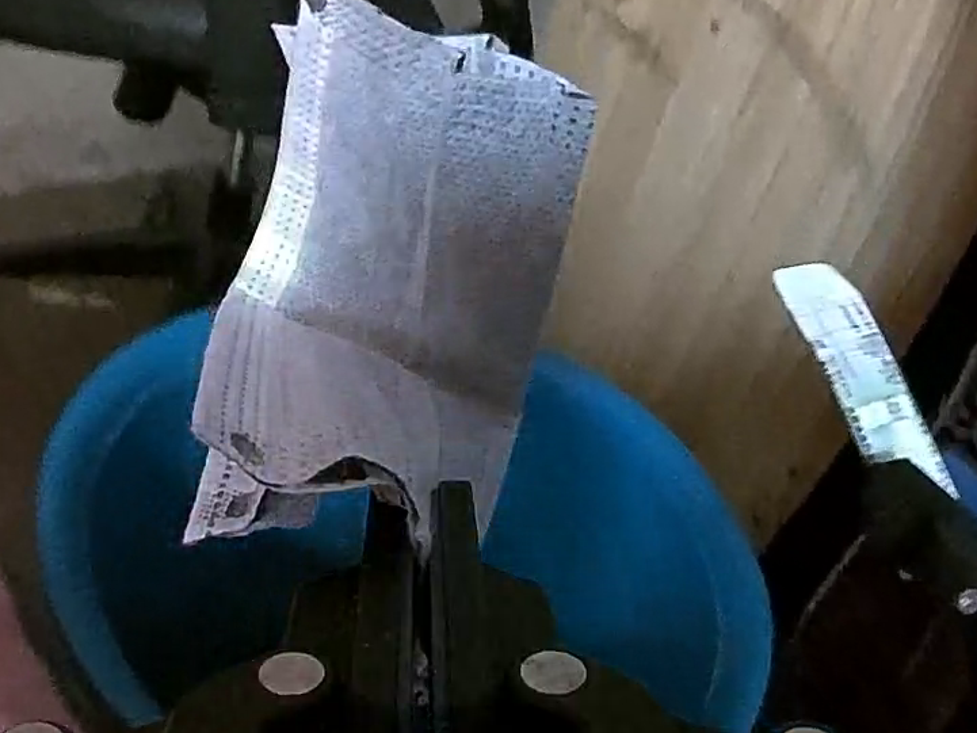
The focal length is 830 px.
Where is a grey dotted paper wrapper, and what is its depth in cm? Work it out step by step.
Location: (385, 306)
Edges: (248, 252), (544, 320)
Apparent size = √((544 - 248)² + (320 - 252)²) = 304 px
Physical size ≈ 4.8 cm
Depth = focal length × physical size / apparent size = 830 × 4.8 / 304 = 13.1 cm
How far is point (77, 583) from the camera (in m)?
0.217
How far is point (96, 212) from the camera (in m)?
1.188
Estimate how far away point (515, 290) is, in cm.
13.2
